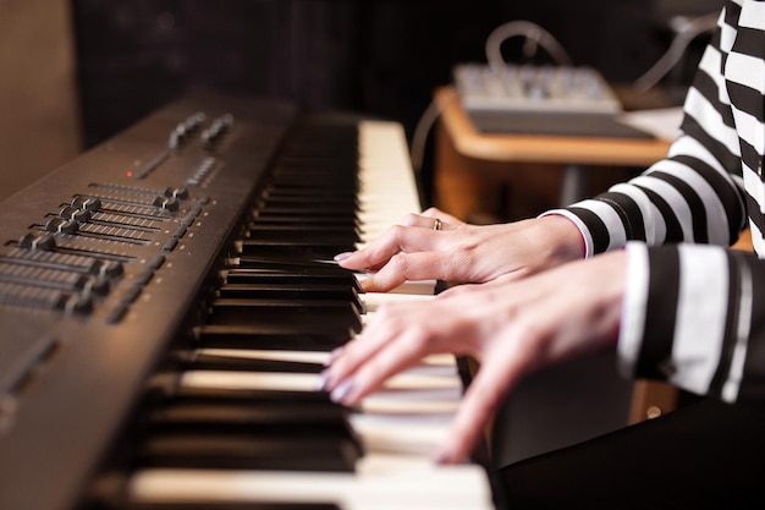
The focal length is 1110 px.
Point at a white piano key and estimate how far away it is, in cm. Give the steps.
Location: (308, 380)
Opposite edges: (181, 378), (460, 385)
Apparent size = sqrt((460 - 181)**2 + (385 - 378)**2) = 279 px
Physical size ~ 14.0 cm
Distance = focal length * physical size / apparent size = 1110 * 14.0 / 279 = 55.7 cm
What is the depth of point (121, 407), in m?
0.502
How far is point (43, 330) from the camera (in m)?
0.534
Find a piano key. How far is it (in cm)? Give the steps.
Location: (245, 451)
Opposite edges: (137, 451), (357, 454)
Apparent size = sqrt((357 - 137)**2 + (454 - 451)**2) = 220 px
Physical size ~ 10.1 cm
Distance = focal length * physical size / apparent size = 1110 * 10.1 / 220 = 51.0 cm
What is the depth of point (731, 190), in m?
0.739
